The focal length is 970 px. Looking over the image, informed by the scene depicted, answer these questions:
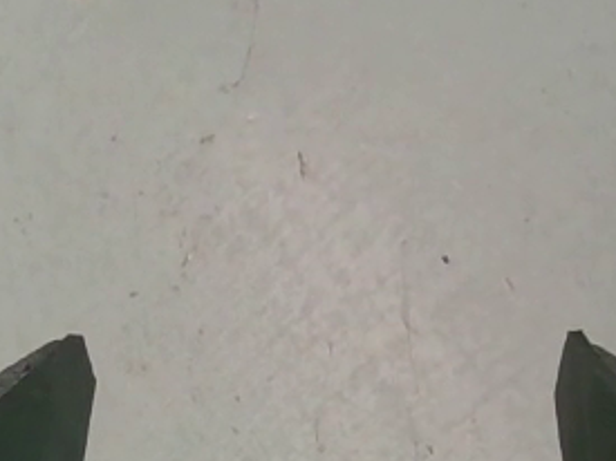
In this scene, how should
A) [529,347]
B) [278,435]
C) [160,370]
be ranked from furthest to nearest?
[160,370], [278,435], [529,347]

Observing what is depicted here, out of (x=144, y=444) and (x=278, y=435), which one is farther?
(x=144, y=444)

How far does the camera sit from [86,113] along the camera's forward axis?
1.105 ft

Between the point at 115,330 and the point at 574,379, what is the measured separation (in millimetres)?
226

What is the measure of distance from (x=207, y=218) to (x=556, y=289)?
0.117 meters

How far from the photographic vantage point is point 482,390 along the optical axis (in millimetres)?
255

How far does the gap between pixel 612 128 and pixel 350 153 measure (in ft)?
0.247

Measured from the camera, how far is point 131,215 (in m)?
0.328

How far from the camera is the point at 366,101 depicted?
10.58 inches

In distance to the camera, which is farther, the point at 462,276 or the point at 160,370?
the point at 160,370

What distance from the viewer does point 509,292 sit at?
0.814ft

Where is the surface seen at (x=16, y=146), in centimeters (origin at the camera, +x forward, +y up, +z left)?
(36.2, 3.1, 10.8)

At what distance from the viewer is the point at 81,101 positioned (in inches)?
13.32

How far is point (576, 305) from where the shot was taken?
0.237 m

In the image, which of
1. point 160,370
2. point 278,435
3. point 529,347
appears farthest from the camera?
point 160,370

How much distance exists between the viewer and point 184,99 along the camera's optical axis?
0.309 metres

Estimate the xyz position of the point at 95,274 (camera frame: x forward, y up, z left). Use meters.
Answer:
(0.342, -0.016, 0.075)

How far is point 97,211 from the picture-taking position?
33.8 centimetres

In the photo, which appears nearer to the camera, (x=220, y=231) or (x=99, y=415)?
(x=220, y=231)

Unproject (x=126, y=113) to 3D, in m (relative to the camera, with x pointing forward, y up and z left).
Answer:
(0.326, 0.039, 0.060)

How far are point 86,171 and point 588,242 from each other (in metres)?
0.181

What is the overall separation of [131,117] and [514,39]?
138mm

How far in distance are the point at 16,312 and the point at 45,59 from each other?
9.7 centimetres
